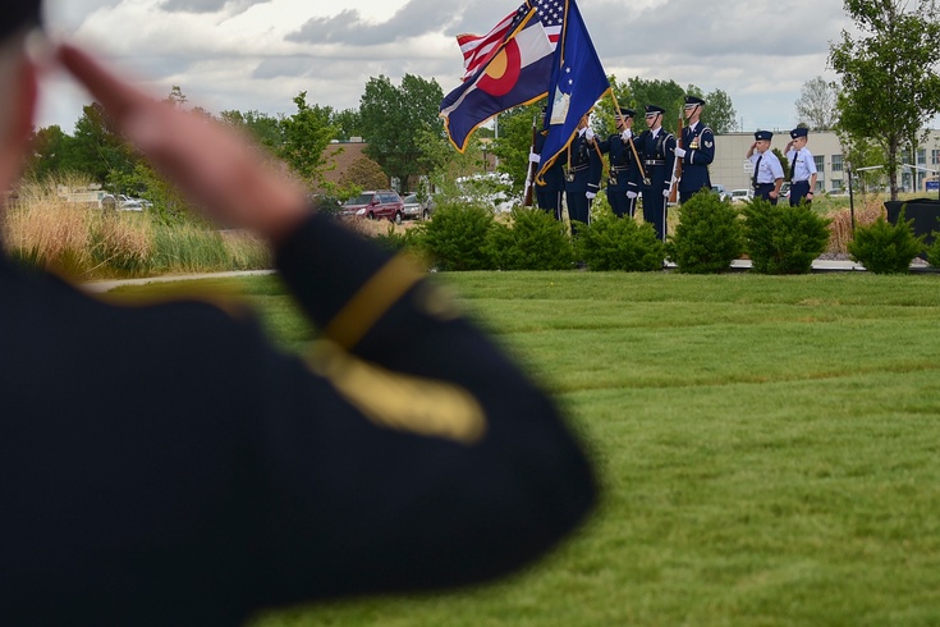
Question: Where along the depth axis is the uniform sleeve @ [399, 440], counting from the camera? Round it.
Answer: I'd estimate 145 centimetres.

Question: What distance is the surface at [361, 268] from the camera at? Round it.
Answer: About 148 centimetres.

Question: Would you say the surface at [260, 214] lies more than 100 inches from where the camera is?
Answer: nope

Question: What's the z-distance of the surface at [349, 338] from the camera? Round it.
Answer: The depth is 148 centimetres.

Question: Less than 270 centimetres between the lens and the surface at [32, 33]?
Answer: yep

